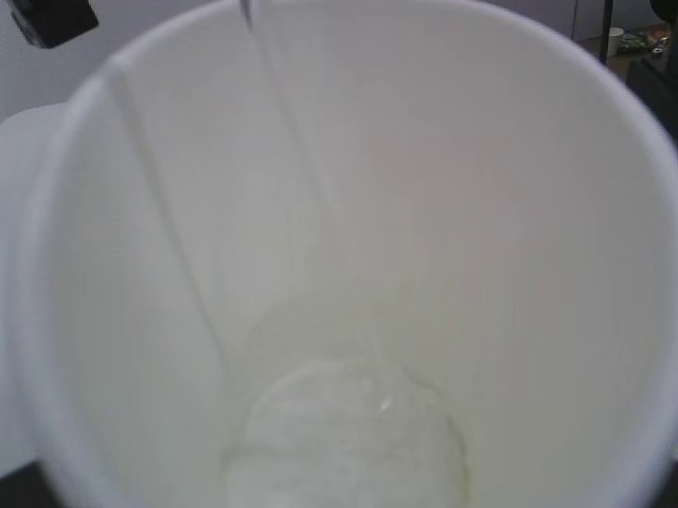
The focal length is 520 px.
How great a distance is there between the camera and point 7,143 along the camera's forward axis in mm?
523

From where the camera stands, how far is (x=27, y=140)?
20.57 inches

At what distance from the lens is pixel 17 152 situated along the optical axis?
50.4 centimetres

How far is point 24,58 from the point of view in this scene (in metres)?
0.59

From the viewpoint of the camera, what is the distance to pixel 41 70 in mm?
605

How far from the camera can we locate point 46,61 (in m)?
0.60

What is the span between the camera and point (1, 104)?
58.5 centimetres

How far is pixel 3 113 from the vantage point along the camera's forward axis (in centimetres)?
58.7
